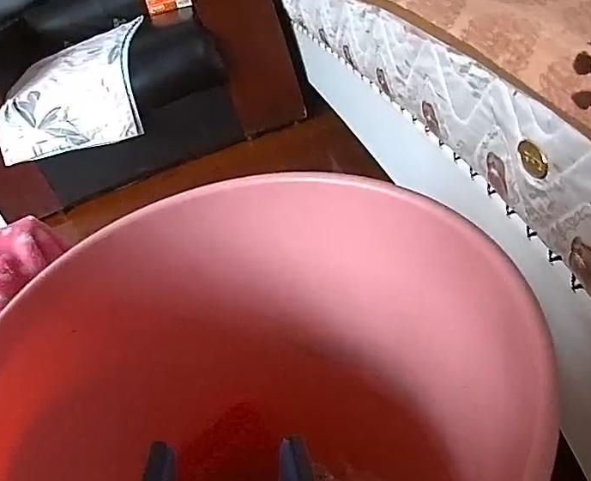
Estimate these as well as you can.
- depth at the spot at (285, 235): 0.246 meters
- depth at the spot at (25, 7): 1.454 meters
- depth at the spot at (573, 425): 0.477 meters
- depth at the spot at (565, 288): 0.444 meters
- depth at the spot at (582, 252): 0.393 meters
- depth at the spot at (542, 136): 0.407 meters
